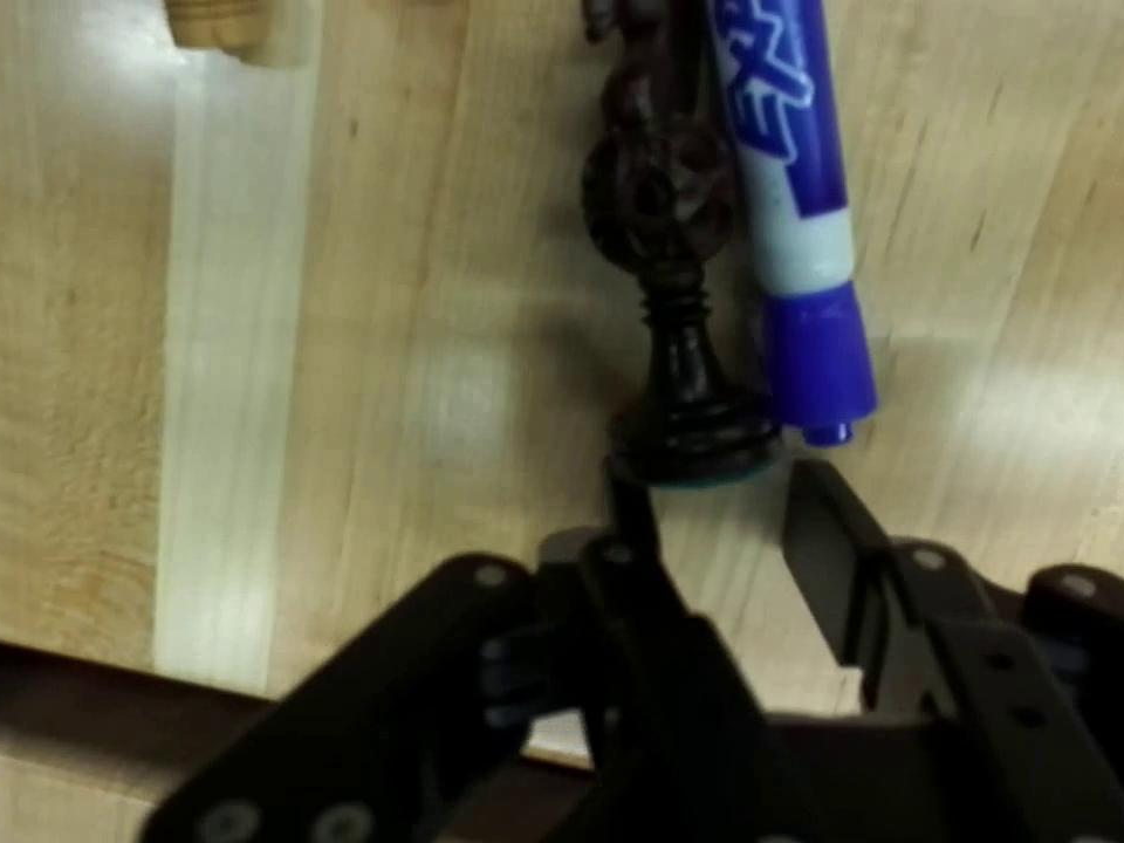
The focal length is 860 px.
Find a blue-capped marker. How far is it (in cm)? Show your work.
Pixel: (834, 370)
Opposite edges: (751, 226), (848, 210)
Apparent size = √((848 - 751)² + (226 - 210)²) = 98 px
Physical size ≈ 1.6 cm
Depth = focal length · physical size / apparent size = 860 · 1.6 / 98 = 14.0 cm
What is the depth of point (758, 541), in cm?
17.3
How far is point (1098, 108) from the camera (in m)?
0.146
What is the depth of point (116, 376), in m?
0.175
